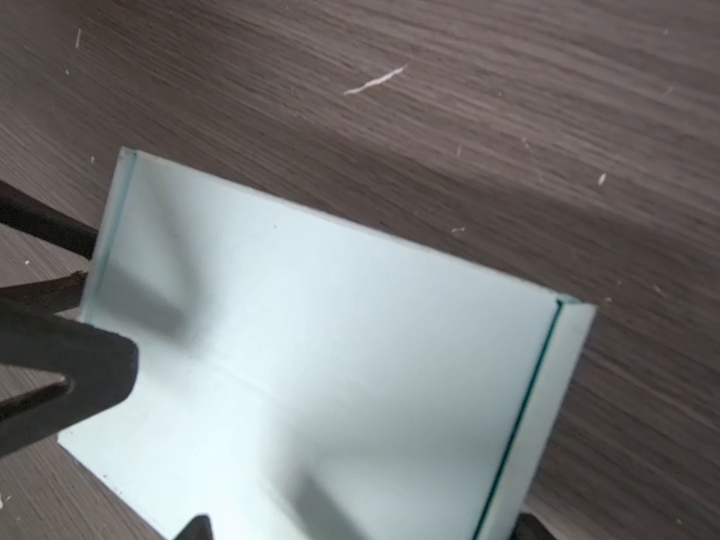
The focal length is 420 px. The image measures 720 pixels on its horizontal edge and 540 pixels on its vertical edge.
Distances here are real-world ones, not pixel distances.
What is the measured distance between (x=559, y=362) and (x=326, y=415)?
0.06 meters

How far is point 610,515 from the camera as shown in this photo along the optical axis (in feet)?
0.37

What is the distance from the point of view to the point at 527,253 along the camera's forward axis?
0.13 metres

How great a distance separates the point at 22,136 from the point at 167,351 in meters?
0.21

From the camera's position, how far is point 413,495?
0.308 feet

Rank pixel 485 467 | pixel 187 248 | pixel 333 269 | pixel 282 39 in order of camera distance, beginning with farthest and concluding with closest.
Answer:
pixel 282 39, pixel 187 248, pixel 333 269, pixel 485 467

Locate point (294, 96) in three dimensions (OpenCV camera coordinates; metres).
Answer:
(-0.026, -0.064, 0.173)

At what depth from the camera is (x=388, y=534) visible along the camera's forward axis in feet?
0.31

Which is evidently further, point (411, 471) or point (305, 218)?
point (305, 218)

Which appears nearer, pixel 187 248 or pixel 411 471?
pixel 411 471

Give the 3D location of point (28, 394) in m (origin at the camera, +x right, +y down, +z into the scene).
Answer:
(-0.081, 0.029, 0.102)

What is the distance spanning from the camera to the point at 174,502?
0.12 meters

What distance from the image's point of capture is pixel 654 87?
120 mm

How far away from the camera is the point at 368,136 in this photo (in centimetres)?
15.6

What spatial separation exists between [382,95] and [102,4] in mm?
178

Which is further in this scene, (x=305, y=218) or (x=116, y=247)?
(x=116, y=247)

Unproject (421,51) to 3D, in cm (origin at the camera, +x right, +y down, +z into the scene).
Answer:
(2.1, -7.1, 15.1)

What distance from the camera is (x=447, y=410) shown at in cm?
9.3

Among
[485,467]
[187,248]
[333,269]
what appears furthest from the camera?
[187,248]

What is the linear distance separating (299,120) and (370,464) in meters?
0.12

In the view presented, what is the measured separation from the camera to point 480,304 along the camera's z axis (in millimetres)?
93

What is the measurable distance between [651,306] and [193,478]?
0.14m

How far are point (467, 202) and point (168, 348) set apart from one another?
0.341ft
